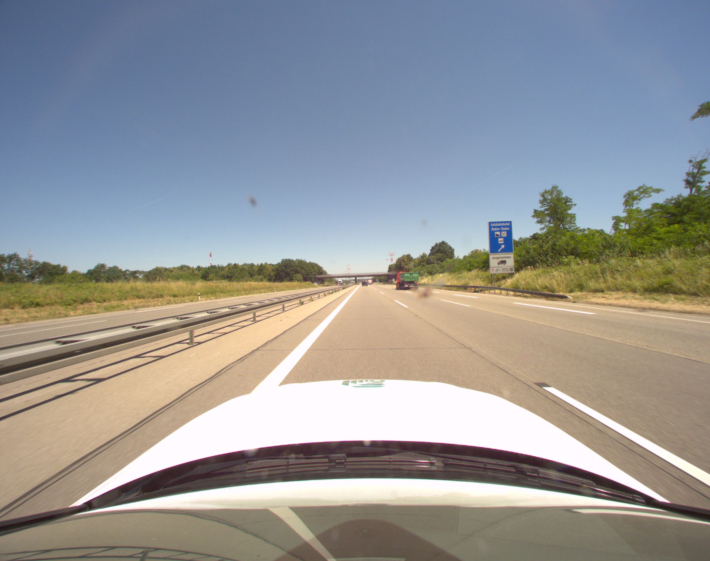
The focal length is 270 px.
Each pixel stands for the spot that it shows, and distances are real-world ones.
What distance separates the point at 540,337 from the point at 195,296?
145 ft

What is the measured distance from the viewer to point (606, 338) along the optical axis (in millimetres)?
6757

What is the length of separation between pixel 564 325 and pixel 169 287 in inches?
1707

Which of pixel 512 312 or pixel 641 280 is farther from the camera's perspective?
pixel 641 280

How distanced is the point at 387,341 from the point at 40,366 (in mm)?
5817

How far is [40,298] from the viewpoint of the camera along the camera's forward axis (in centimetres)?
2082

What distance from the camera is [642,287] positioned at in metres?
15.5

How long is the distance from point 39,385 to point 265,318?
758 centimetres

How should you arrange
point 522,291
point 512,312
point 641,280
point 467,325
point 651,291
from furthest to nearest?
1. point 522,291
2. point 641,280
3. point 651,291
4. point 512,312
5. point 467,325

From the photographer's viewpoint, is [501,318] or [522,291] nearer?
[501,318]

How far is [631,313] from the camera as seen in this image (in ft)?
37.7

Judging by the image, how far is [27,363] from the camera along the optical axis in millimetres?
3248

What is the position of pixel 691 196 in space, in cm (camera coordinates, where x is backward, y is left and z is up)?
(-3075, -3833, 938)

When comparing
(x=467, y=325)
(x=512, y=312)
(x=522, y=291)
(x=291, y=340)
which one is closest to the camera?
(x=291, y=340)

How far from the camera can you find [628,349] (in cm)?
562

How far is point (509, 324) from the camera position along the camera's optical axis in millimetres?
9073

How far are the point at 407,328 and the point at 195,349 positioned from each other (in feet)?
19.3

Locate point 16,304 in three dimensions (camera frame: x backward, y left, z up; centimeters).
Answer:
(-1917, 2479, -179)

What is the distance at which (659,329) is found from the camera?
7.84m

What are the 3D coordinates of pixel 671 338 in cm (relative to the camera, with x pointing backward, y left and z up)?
(-657, -771, -147)

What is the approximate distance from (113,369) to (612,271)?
26.6 m

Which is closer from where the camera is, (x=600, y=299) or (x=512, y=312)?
(x=512, y=312)

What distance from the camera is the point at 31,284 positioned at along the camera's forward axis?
2206 centimetres
